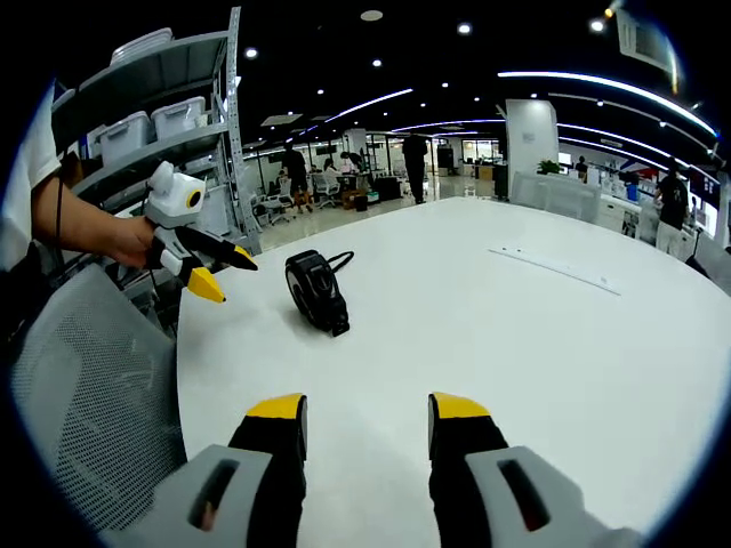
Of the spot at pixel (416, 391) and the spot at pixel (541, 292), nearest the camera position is the spot at pixel (416, 391).
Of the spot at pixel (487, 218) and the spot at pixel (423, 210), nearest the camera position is the spot at pixel (487, 218).
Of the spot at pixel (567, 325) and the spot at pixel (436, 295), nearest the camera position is the spot at pixel (567, 325).
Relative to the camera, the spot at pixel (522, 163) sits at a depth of 3860 mm.
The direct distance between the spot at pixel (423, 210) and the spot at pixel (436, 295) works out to 579 mm.
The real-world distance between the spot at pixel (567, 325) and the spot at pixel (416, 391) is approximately 215 mm.
